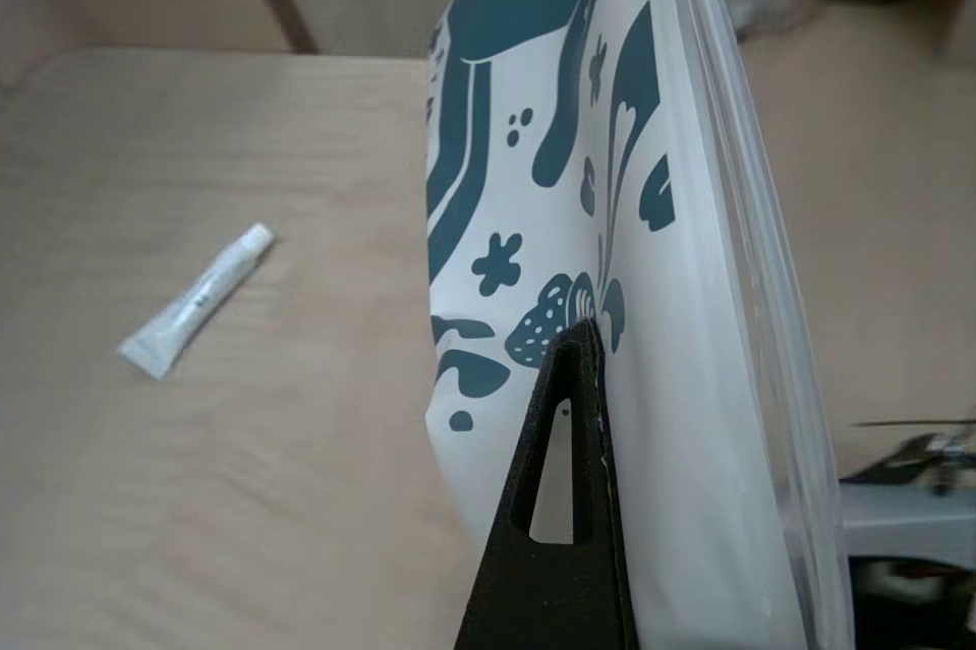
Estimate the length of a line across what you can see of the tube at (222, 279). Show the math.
Physical size ~ 7.5 cm
Opposite edges: (136, 366), (272, 230)
Apparent size = sqrt((272 - 136)**2 + (366 - 230)**2) = 192 px
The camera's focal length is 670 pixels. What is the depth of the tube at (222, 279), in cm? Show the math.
Depth = focal length * physical size / apparent size = 670 * 7.5 / 192 = 26.2 cm
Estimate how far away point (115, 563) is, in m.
0.226
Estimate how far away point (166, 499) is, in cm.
23.5
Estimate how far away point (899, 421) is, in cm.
95.7
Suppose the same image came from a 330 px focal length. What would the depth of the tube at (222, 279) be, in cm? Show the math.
Depth = focal length * physical size / apparent size = 330 * 7.5 / 192 = 12.9 cm
